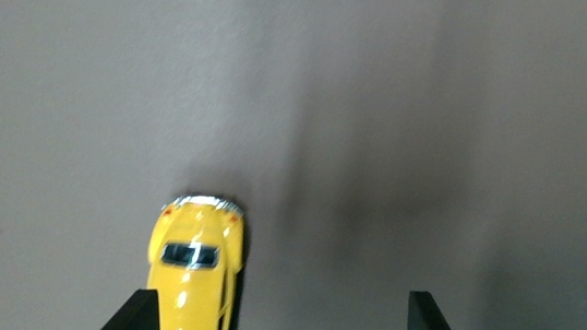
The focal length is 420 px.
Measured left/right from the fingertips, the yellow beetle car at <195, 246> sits 0.05 metres to the left.
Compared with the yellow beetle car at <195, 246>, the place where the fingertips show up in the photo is lower.
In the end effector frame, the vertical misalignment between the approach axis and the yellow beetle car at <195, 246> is 0.01 metres up.
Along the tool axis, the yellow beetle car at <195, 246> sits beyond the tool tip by 0.04 metres.
